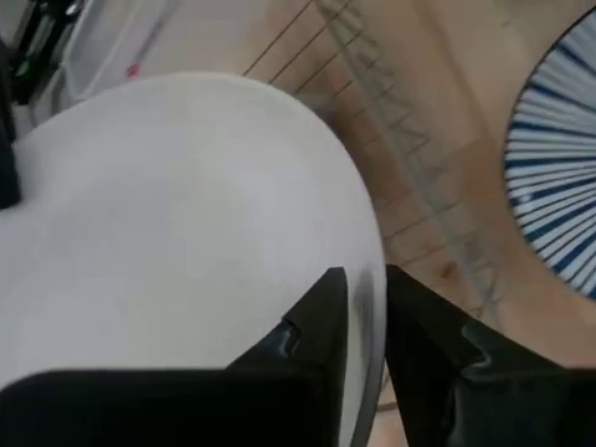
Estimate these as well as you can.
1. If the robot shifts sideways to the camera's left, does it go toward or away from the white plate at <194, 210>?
toward
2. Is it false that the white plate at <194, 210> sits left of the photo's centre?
no
